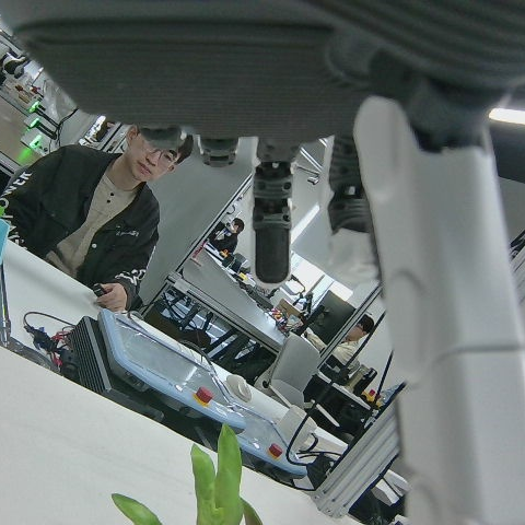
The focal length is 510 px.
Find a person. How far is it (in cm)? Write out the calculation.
Pixel: (105, 220)
Opposite edges: (20, 170), (158, 225)
Size in the image = sqrt((158 - 20)**2 + (225 - 170)**2) = 149 px
Actual size ~ 47.4 cm
Depth = focal length * actual size / size in the image = 510 * 47.4 / 149 = 162.2 cm
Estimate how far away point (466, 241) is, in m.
0.073
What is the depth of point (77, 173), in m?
1.579
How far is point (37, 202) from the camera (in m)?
1.540
